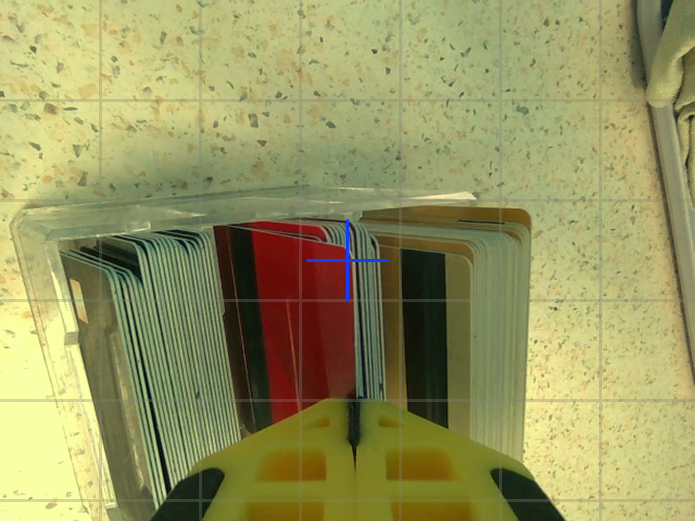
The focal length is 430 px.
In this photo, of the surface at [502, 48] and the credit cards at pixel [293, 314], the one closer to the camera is the credit cards at pixel [293, 314].
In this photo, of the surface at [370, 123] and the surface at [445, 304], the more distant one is the surface at [370, 123].
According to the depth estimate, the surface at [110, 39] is 0.125 m from the camera.
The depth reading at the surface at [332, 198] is 0.155 m.
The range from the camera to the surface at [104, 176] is 0.131 m.
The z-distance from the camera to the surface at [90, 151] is 0.128 m.
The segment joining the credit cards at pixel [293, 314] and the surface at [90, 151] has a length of 0.085 m.
